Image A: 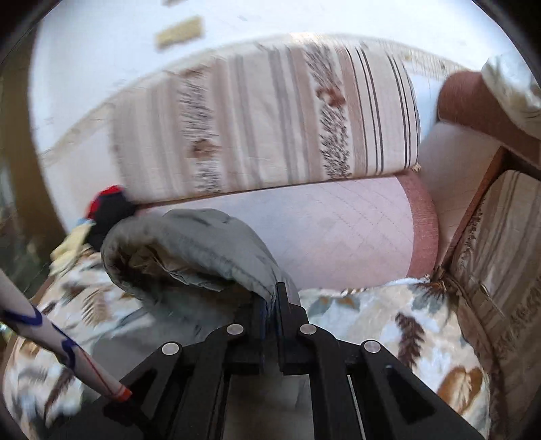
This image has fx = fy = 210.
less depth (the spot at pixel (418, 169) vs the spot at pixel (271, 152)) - the spot at pixel (271, 152)
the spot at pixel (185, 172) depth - 41 cm
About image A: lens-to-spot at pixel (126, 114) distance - 36 cm
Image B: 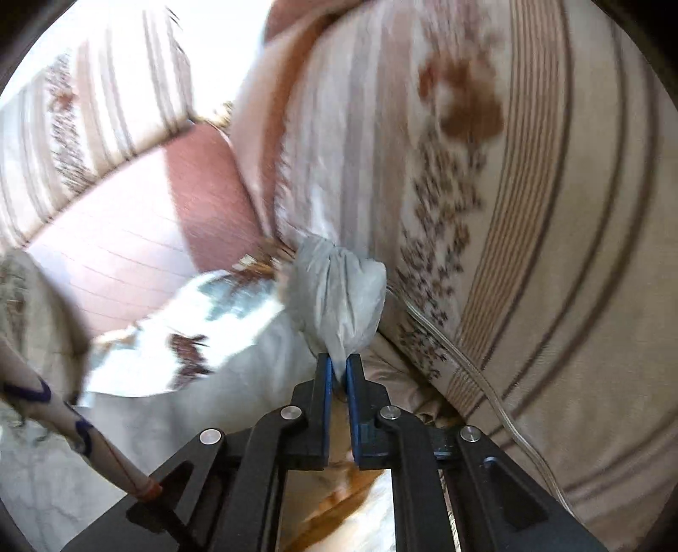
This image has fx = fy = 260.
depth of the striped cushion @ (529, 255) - 9 cm
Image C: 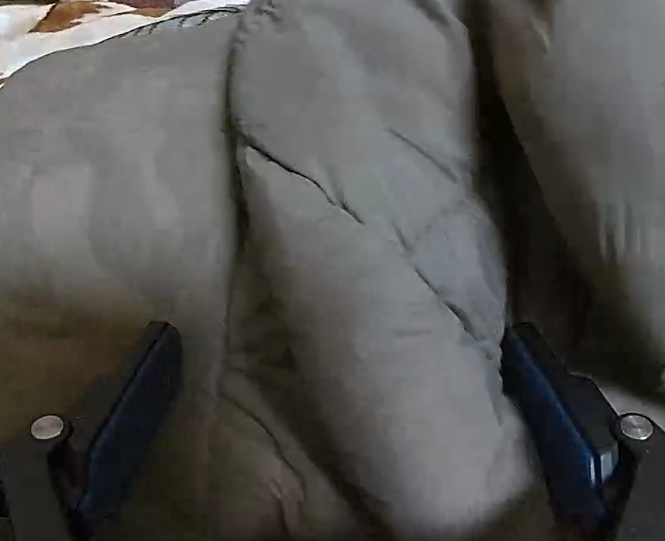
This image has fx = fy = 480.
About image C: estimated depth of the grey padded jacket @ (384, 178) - 11 cm
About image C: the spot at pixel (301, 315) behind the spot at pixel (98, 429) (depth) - 2 cm
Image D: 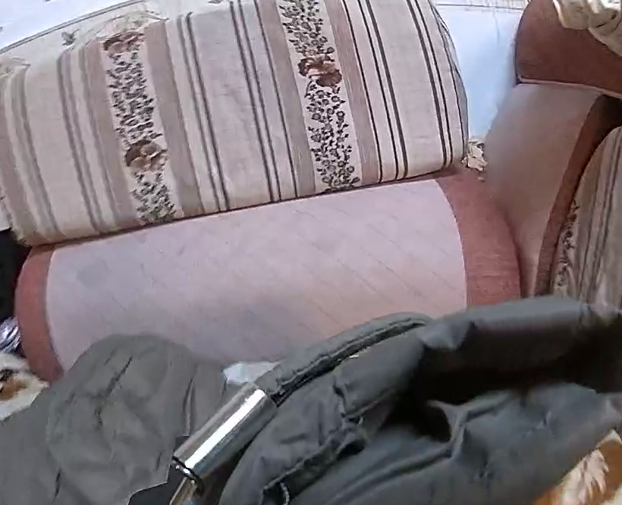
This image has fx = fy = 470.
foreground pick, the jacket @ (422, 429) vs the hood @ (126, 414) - the jacket
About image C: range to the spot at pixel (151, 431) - 9 cm
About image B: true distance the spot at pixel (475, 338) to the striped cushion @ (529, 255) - 6 cm
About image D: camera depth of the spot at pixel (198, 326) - 64 cm
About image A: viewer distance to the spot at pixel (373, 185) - 41 cm
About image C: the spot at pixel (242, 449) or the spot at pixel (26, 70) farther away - the spot at pixel (26, 70)
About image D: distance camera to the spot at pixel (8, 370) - 64 cm
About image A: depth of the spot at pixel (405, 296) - 36 cm
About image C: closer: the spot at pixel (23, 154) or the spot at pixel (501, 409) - the spot at pixel (501, 409)
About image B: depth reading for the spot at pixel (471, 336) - 13 cm
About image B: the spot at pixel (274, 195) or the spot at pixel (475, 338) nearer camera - the spot at pixel (475, 338)
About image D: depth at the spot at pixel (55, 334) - 64 cm
